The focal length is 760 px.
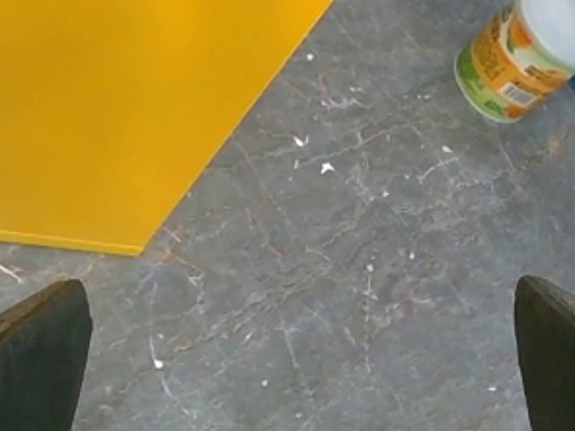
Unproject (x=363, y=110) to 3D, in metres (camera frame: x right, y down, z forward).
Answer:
(0.055, -0.076, 0.543)

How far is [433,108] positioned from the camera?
577mm

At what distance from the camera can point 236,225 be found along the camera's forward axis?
0.456 metres

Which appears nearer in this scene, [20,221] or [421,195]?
[20,221]

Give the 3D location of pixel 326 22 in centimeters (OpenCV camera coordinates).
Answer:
(2.9, -14.4, 56.5)

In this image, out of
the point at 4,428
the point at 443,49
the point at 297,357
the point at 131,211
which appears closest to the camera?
the point at 4,428

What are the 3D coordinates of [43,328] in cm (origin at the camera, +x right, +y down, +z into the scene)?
(-3.9, 1.8, 12.4)

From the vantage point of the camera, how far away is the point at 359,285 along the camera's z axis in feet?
1.562

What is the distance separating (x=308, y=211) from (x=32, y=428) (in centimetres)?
36.9

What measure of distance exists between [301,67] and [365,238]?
13.2 centimetres

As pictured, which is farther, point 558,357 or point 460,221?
point 460,221

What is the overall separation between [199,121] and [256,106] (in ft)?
0.667

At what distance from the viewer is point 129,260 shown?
415 mm

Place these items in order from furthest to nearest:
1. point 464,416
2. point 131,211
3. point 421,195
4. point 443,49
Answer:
point 443,49 → point 421,195 → point 464,416 → point 131,211

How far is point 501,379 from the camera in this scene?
1.625 ft

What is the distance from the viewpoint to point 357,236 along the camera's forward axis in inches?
19.35

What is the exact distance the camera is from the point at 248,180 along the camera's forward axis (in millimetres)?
473

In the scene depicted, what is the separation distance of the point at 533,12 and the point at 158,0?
384mm

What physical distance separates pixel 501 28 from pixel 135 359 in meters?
0.362

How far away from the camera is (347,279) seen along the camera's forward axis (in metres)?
0.474

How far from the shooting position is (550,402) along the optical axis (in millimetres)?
125

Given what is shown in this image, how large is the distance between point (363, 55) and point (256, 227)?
18.2 cm
